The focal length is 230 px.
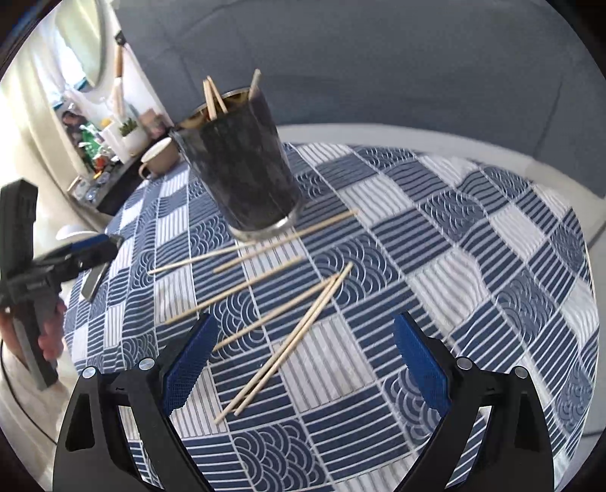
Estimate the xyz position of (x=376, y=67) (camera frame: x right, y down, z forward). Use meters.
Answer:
(0.119, -0.297, 0.275)

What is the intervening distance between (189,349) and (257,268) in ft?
0.612

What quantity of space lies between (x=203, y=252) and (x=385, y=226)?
0.239m

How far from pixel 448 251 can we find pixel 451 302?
60mm

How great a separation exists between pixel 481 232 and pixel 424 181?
0.358ft

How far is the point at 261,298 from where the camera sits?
0.243 meters

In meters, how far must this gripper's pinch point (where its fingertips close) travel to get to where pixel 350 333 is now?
0.091

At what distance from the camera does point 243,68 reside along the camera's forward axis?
1.156ft

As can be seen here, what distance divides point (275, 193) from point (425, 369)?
22.6cm

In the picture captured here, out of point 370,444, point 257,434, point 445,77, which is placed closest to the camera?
point 370,444

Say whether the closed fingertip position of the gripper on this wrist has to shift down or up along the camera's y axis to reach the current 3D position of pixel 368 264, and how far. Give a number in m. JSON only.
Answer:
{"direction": "up", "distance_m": 0.024}

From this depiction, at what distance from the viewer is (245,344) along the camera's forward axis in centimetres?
21.7

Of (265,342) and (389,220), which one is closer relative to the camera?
(265,342)

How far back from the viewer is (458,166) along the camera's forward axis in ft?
0.919

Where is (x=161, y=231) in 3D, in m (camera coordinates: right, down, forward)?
(-0.255, -0.036, 0.364)

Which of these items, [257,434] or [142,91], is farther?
[142,91]

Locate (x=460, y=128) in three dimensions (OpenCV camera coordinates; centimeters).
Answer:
(27.2, -21.4, 29.1)

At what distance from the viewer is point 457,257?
0.209m

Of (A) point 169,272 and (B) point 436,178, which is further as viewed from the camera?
(A) point 169,272

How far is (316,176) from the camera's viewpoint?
0.335 metres

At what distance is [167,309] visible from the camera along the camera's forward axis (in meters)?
0.264

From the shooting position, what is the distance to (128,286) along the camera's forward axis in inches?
12.20

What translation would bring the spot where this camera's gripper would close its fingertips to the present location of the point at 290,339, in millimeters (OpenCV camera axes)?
(-13, 46, 79)

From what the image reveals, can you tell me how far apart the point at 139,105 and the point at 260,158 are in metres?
0.722

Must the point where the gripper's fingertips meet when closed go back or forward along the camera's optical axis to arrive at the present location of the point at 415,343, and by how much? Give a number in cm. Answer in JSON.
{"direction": "back", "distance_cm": 4.4}

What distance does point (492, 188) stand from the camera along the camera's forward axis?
24.2 cm

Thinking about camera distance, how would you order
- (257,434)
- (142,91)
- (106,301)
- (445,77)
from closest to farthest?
(257,434), (445,77), (106,301), (142,91)
